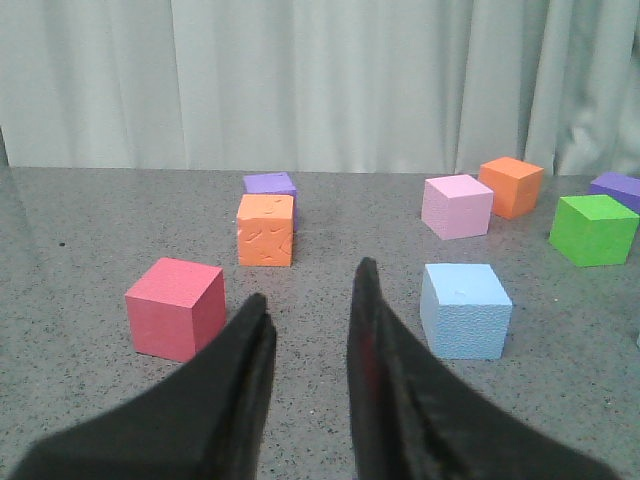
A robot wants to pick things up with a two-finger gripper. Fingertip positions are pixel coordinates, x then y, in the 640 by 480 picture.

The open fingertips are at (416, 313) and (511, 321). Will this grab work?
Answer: Yes

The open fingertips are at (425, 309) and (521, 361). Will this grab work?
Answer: No

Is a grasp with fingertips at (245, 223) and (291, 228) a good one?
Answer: No

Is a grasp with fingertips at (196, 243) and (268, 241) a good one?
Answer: No

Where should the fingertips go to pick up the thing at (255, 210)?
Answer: [[232, 229], [302, 229]]

